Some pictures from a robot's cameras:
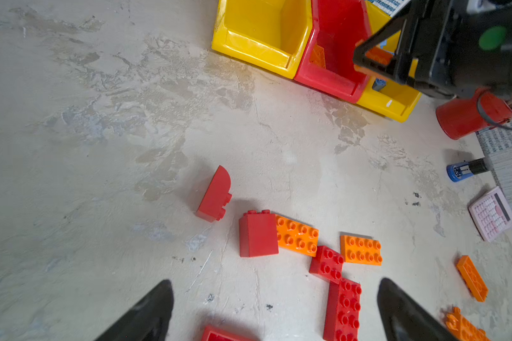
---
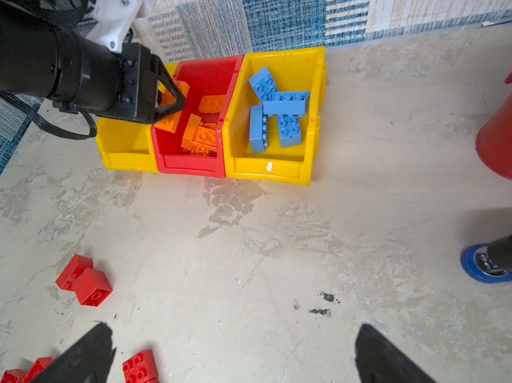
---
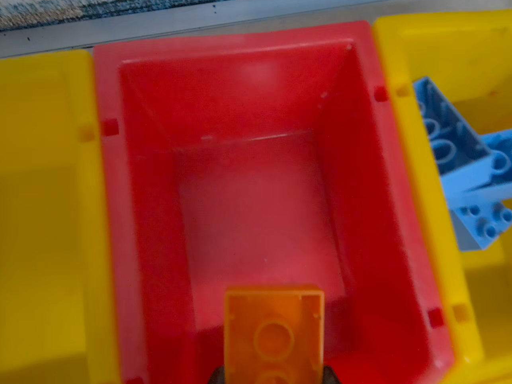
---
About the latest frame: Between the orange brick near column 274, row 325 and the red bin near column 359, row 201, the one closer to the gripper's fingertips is the orange brick.
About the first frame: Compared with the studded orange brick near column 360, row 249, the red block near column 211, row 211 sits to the left in the photo.
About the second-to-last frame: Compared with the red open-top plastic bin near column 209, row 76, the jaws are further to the right in the image.
